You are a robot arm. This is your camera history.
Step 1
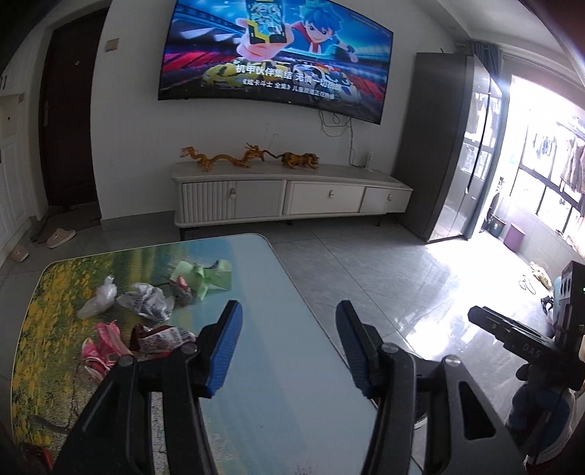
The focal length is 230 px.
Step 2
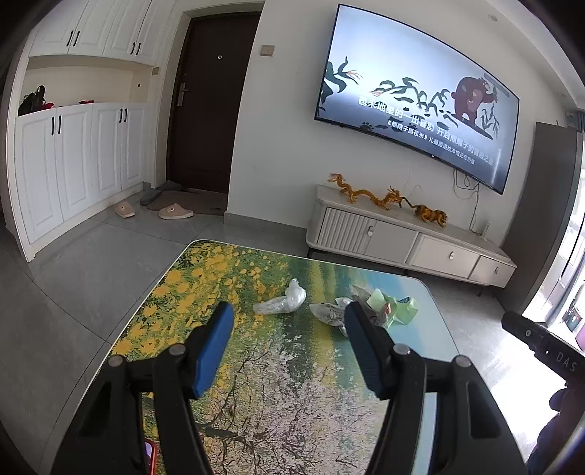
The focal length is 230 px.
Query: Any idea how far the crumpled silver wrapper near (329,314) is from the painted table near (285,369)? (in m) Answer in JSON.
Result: {"result_m": 0.1}
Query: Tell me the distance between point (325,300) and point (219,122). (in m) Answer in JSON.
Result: {"result_m": 2.0}
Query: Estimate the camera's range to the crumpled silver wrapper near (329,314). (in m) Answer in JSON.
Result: {"result_m": 0.3}
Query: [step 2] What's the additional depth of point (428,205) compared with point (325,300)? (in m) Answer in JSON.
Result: {"result_m": 0.9}
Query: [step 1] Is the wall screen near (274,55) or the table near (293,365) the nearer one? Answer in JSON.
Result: {"result": "table"}
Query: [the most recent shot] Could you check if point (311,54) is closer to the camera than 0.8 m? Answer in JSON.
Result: {"result": false}
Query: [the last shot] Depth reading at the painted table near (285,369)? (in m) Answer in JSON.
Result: {"result_m": 0.3}
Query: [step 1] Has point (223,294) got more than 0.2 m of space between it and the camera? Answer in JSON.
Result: {"result": true}
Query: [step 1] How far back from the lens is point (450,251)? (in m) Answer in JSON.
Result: {"result_m": 1.7}
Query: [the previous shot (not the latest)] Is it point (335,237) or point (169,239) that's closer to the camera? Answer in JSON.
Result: {"result": "point (169,239)"}
